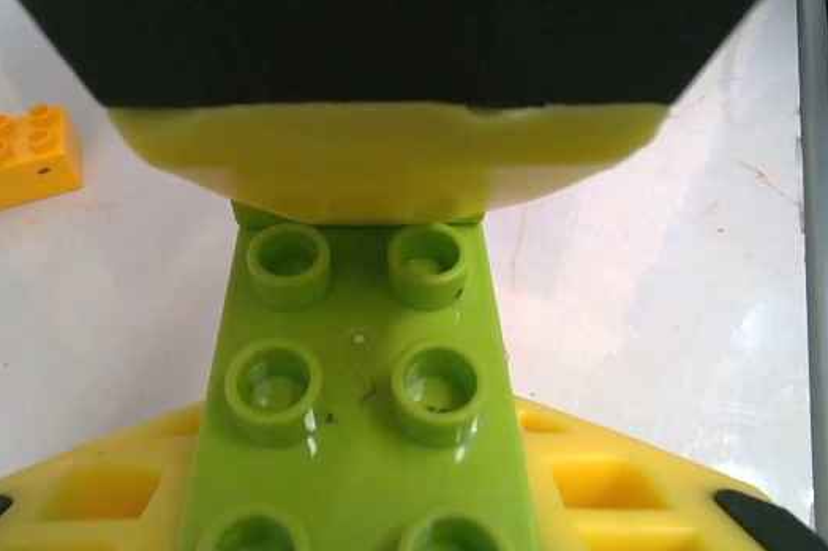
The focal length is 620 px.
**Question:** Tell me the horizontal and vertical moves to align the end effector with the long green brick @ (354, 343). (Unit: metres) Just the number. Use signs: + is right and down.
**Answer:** [-0.001, -0.030]

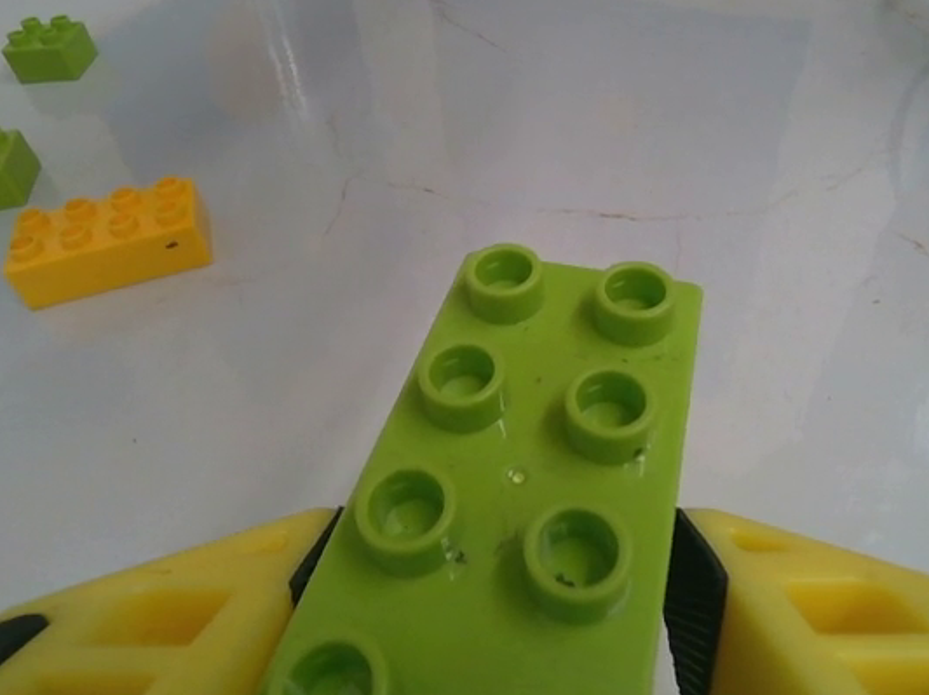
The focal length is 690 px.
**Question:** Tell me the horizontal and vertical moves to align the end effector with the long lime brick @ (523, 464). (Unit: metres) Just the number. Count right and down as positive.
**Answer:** [+0.001, -0.028]

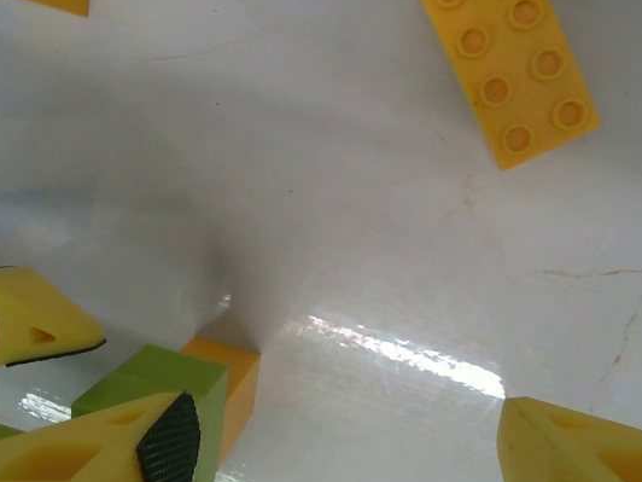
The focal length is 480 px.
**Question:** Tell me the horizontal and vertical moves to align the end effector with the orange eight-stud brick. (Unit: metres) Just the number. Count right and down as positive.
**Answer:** [+0.049, -0.059]

